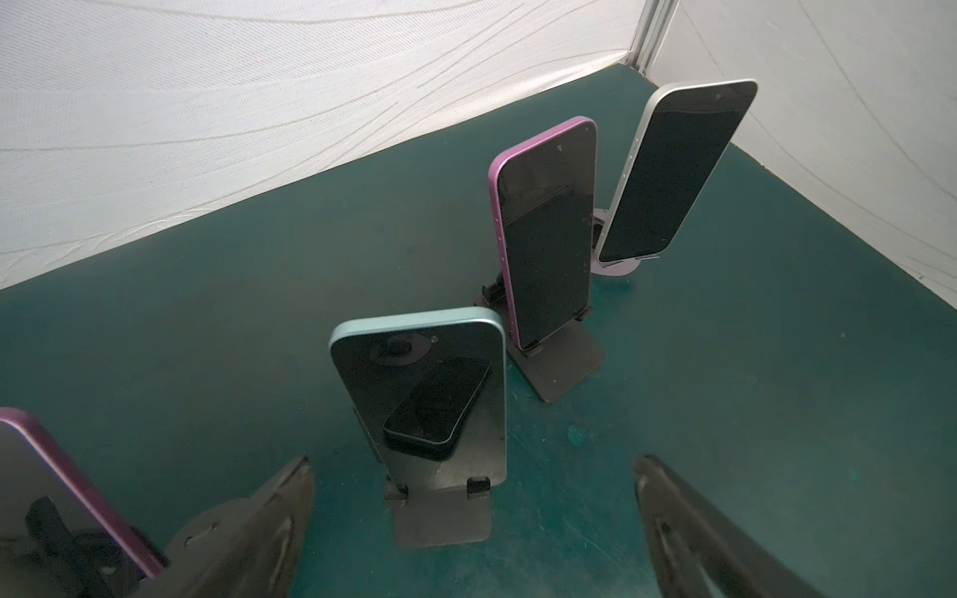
planar end effector move to the pink phone at column 544, row 233 = 0.05 metres right; 0.02 metres up.
required lateral move for the teal-edged phone at column 419, row 394 = Left.
depth reading for the pink phone at column 544, row 233 = 0.21 metres.
end effector approach offset of the teal-edged phone at column 419, row 394 = 0.06 metres.
